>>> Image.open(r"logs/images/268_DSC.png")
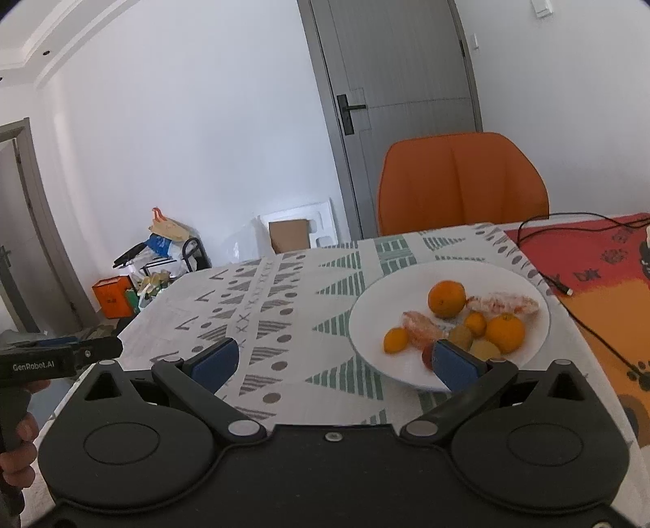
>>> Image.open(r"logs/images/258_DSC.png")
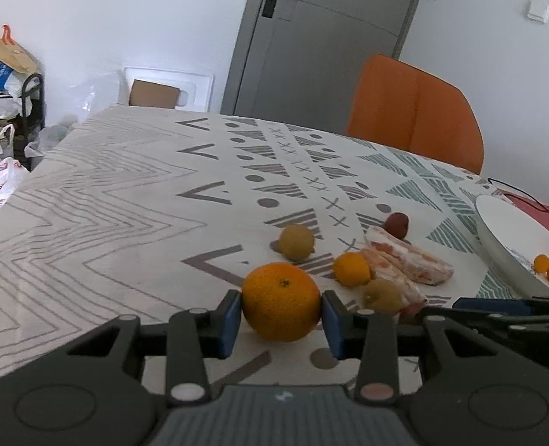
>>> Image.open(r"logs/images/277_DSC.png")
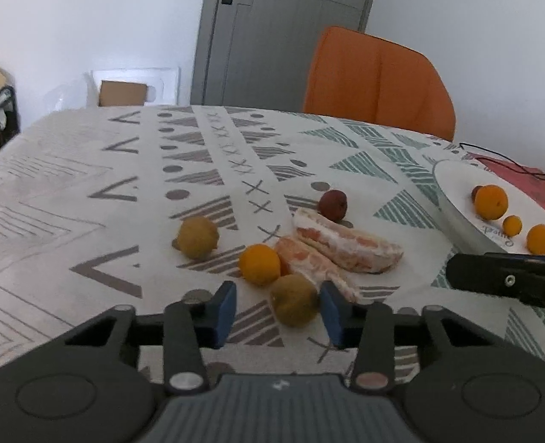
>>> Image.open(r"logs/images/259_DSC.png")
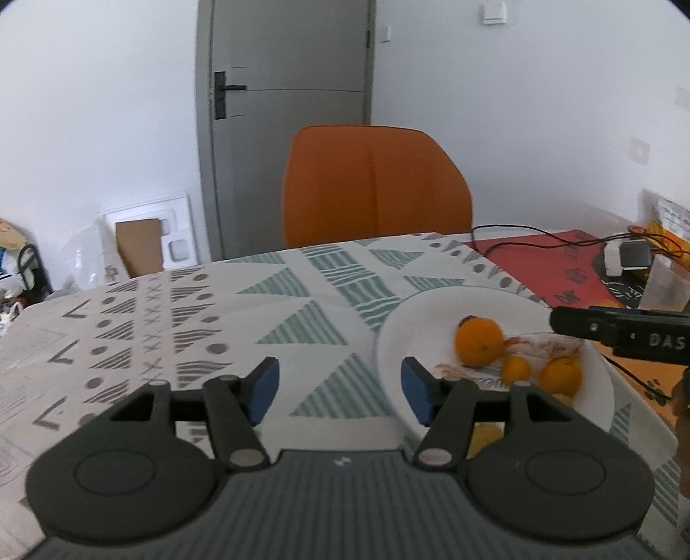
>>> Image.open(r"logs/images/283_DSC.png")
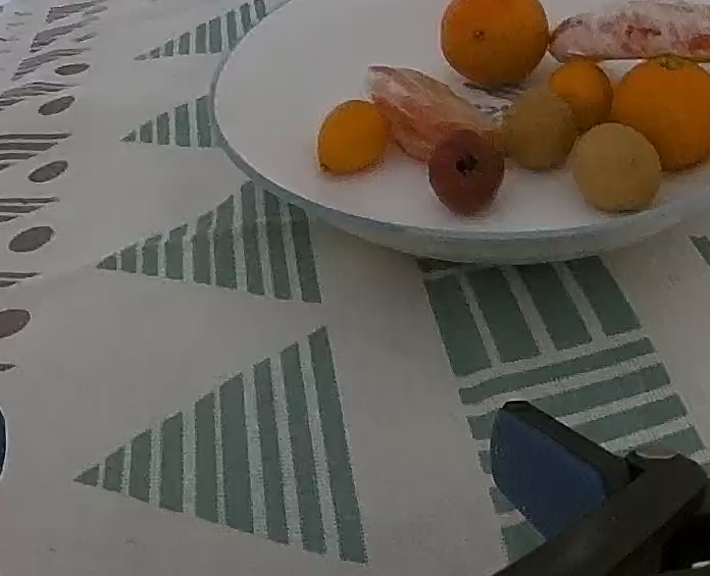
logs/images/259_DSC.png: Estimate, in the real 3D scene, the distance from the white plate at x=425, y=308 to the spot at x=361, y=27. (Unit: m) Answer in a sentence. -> The segment joining the white plate at x=425, y=308 and the spot at x=361, y=27 has a length of 1.68m.
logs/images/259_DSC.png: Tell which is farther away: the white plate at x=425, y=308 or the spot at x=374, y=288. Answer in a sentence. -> Between the white plate at x=425, y=308 and the spot at x=374, y=288, the one lying at greater depth is the spot at x=374, y=288.
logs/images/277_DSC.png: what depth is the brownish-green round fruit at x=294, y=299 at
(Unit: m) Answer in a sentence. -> The image puts the brownish-green round fruit at x=294, y=299 at a depth of 0.16m.
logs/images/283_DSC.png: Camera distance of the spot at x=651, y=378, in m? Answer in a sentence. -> As far as I can tell, the spot at x=651, y=378 is 0.19m from the camera.
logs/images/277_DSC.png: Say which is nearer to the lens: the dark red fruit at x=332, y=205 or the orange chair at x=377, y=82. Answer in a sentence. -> In the comparison between the dark red fruit at x=332, y=205 and the orange chair at x=377, y=82, the closer to the camera is the dark red fruit.
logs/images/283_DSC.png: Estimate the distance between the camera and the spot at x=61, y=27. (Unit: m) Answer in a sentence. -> As far as I can tell, the spot at x=61, y=27 is 0.43m from the camera.
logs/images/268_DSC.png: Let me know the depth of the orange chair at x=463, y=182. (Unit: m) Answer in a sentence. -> Relative to the camera, the orange chair at x=463, y=182 sits at a depth of 0.75m.
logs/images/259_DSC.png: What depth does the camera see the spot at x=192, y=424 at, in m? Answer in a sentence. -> Relative to the camera, the spot at x=192, y=424 sits at a depth of 0.20m.
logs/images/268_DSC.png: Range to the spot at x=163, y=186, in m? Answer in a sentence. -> The camera is separated from the spot at x=163, y=186 by 1.77m.
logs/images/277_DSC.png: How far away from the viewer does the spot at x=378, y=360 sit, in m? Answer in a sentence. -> Seen from the camera, the spot at x=378, y=360 lies at a depth of 0.07m.
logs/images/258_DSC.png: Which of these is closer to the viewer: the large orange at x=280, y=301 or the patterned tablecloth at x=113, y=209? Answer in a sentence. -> In the depth comparison of the large orange at x=280, y=301 and the patterned tablecloth at x=113, y=209, the closer one is the large orange.
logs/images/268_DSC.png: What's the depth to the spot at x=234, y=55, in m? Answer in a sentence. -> The image puts the spot at x=234, y=55 at a depth of 1.38m.
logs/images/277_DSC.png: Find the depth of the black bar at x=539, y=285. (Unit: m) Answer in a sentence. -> The depth of the black bar at x=539, y=285 is 0.10m.
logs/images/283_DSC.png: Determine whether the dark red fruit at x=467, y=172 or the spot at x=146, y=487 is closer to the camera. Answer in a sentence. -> Between the dark red fruit at x=467, y=172 and the spot at x=146, y=487, the one closer to the camera is the spot at x=146, y=487.
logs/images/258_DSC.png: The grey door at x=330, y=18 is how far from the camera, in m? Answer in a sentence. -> The grey door at x=330, y=18 lies at roughly 1.39m from the camera.
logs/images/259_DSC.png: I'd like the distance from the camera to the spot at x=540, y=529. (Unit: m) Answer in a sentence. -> The spot at x=540, y=529 has a depth from the camera of 0.03m.
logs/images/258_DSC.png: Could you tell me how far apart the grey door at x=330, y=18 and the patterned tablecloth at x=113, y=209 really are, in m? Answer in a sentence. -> In the real scene, the grey door at x=330, y=18 and the patterned tablecloth at x=113, y=209 are separated by 1.60m, point to point.
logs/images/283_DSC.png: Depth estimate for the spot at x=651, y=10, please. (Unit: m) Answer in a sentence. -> The spot at x=651, y=10 is at a depth of 0.23m.
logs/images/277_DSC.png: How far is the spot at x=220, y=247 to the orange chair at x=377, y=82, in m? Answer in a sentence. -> The spot at x=220, y=247 and the orange chair at x=377, y=82 are 0.72m apart.
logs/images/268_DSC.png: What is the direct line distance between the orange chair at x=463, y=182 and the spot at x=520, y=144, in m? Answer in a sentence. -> The distance separating the orange chair at x=463, y=182 and the spot at x=520, y=144 is roughly 0.68m.
